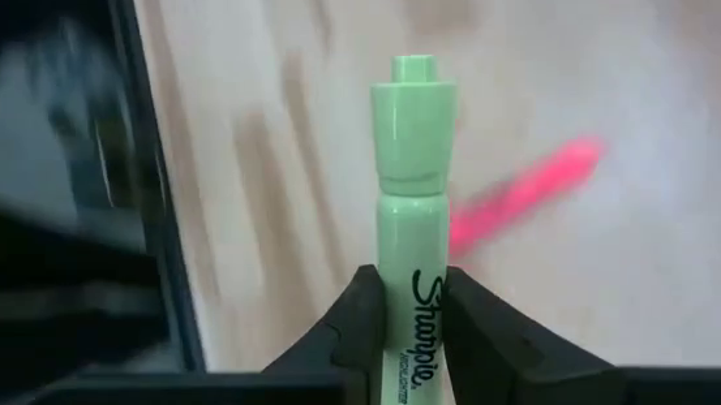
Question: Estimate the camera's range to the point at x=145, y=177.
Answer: About 28.8cm from the camera.

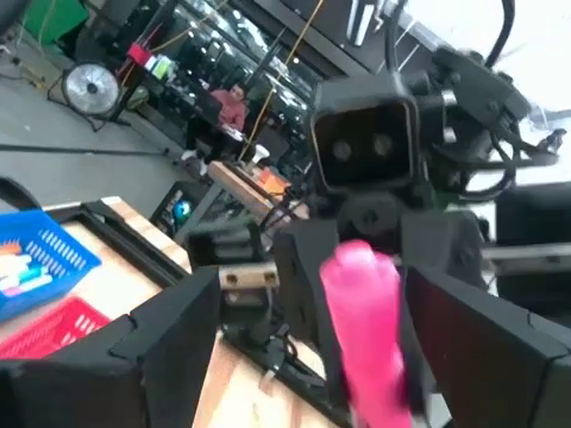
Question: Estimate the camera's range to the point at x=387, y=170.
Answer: About 18.3cm from the camera.

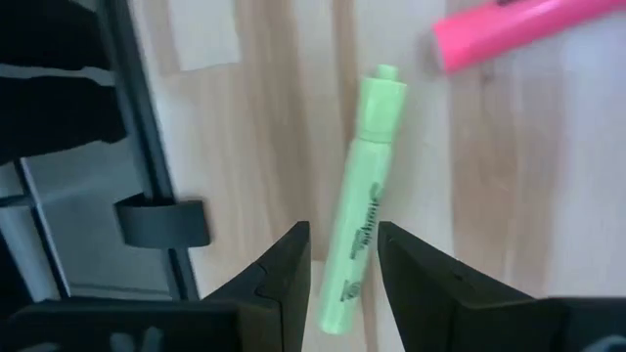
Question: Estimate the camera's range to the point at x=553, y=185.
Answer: About 12.2cm from the camera.

